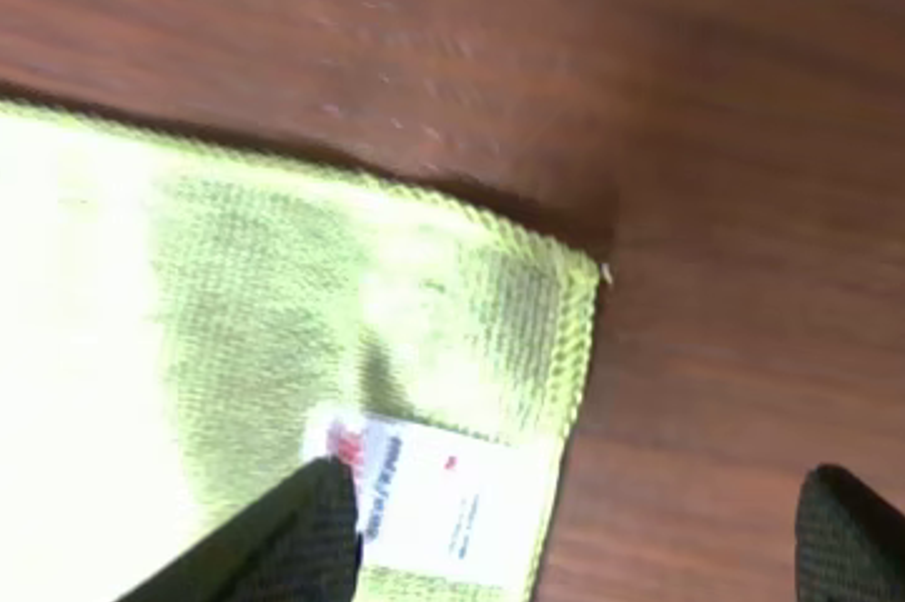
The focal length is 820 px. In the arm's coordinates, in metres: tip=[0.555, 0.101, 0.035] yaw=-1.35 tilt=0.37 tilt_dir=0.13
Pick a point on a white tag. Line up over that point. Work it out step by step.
White tag: pixel (437, 512)
Going straight down, the gripper lands at: (562, 421)
Gap right in the picture ~ -0.021 m
Gap up in the picture ~ -0.017 m
Picture right, in the arm's axes = (cos(yaw), sin(yaw)) = (cos(-1.35), sin(-1.35)) = (0.219, -0.976)
Picture up, in the arm's axes = (-sin(yaw), cos(yaw)) = (0.976, 0.219)
Move = gap right * picture right + gap up * picture up = -0.021 * (0.219, -0.976) + (-0.017) * (0.976, 0.219) = (-0.021, 0.017) m
Goal = tip + move = (0.555, 0.101) + (-0.021, 0.017) = (0.534, 0.118) m
Length of the move = sqrt((-0.021)**2 + 0.017**2) = 0.027 m
Lined up before the move (within 0.02 m)? 0.027 >= 0.02, so no
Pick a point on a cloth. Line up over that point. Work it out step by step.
Cloth: pixel (86, 294)
Going straight down, the gripper lands at: (562, 421)
Gap right in the picture ~ -0.077 m
Gap up in the picture ~ 0.020 m
Picture right, in the arm's axes = (cos(yaw), sin(yaw)) = (cos(-1.35), sin(-1.35)) = (0.219, -0.976)
Picture up, in the arm's axes = (-sin(yaw), cos(yaw)) = (0.976, 0.219)
Move = gap right * picture right + gap up * picture up = -0.077 * (0.219, -0.976) + 0.020 * (0.976, 0.219) = (0.003, 0.080) m
Goal = tip + move = (0.555, 0.101) + (0.003, 0.080) = (0.558, 0.181) m
Length of the move = sqrt(0.003**2 + 0.080**2) = 0.080 m
Lined up before the move (within 0.02 m)? 0.080 >= 0.02, so no
